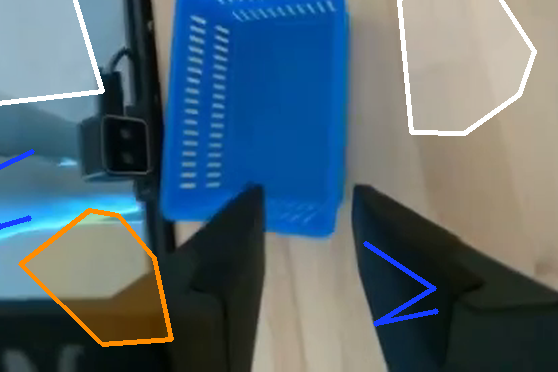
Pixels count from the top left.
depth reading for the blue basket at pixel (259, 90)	312mm
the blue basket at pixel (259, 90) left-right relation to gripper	left
